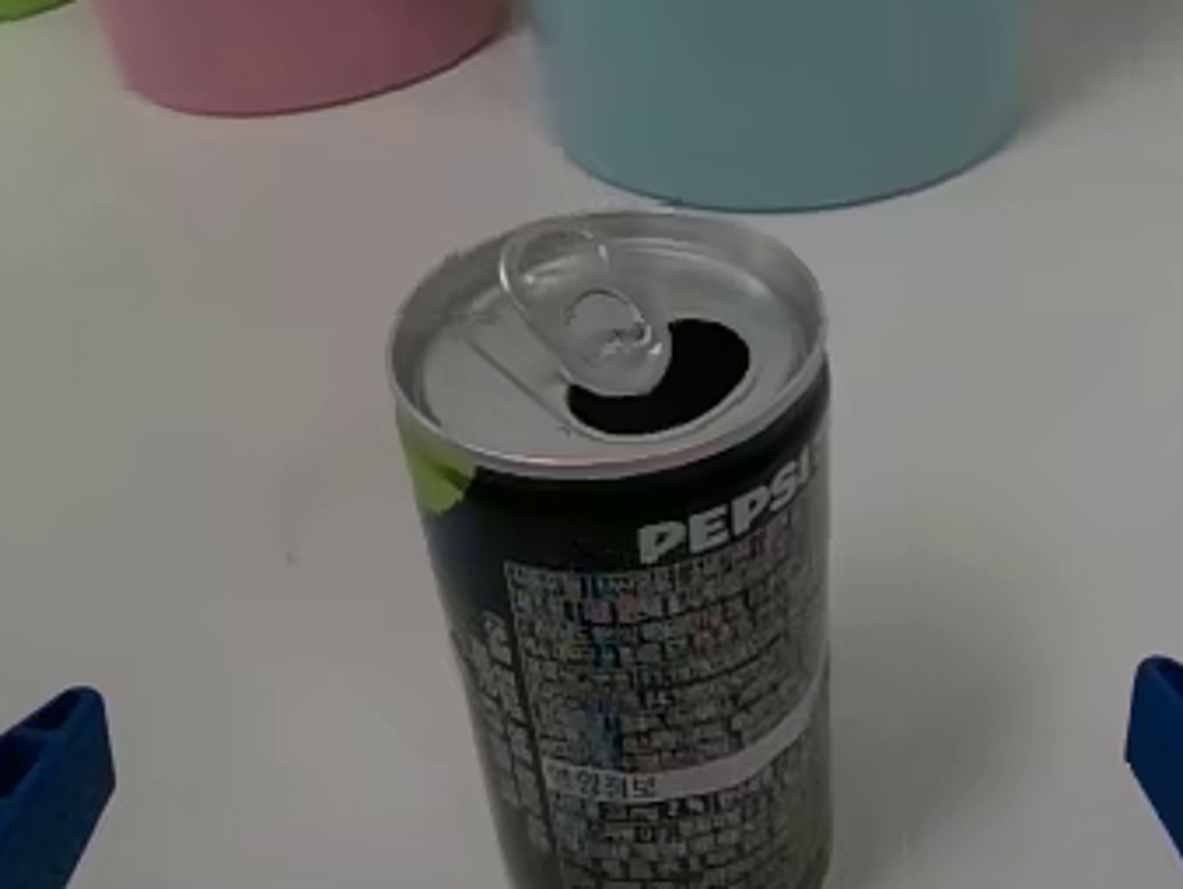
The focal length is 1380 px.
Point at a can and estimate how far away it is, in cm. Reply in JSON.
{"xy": [624, 491], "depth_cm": 14.8}
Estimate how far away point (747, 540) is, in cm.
15.6
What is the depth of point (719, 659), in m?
0.164
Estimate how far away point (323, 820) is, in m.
0.231
